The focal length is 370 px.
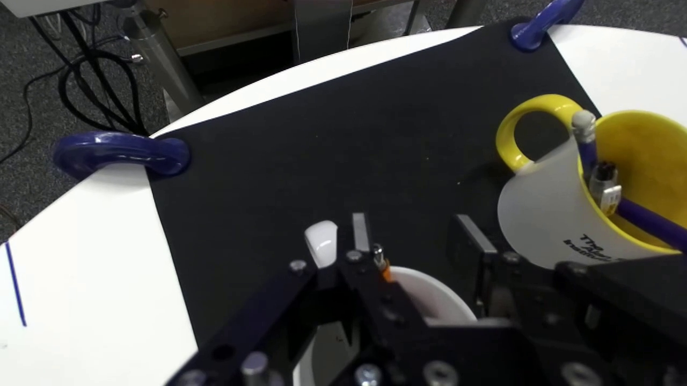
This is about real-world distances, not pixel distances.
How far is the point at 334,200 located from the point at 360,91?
0.328 feet

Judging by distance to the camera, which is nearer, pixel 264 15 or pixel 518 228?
pixel 518 228

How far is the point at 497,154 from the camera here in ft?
0.994

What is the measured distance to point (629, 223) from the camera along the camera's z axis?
0.720 ft

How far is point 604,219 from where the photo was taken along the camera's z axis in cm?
18.9

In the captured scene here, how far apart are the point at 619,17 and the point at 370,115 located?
1.491 m

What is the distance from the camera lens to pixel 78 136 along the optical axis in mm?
253

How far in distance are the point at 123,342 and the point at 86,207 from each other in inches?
4.09

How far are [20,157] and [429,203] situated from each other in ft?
3.992

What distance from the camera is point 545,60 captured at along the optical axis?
33.2 centimetres

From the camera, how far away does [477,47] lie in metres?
0.333

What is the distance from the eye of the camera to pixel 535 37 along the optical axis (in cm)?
33.0

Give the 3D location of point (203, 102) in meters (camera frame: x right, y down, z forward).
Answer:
(-0.197, -0.132, 0.536)

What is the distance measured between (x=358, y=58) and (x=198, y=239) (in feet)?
0.666

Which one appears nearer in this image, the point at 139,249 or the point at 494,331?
the point at 494,331

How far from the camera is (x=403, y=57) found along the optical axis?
0.328 meters

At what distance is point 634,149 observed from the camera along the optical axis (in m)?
0.233

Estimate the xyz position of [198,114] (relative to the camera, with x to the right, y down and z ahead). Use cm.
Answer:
(-11.4, -6.4, 30.1)

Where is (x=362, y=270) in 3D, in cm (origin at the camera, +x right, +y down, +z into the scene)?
(0.8, 2.5, 11.5)

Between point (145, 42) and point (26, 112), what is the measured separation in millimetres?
975

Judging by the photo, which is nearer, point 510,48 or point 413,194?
point 413,194

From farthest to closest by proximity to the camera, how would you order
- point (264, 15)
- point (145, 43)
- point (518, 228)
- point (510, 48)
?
point (264, 15)
point (145, 43)
point (510, 48)
point (518, 228)

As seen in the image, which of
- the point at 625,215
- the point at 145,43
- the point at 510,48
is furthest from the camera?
the point at 145,43
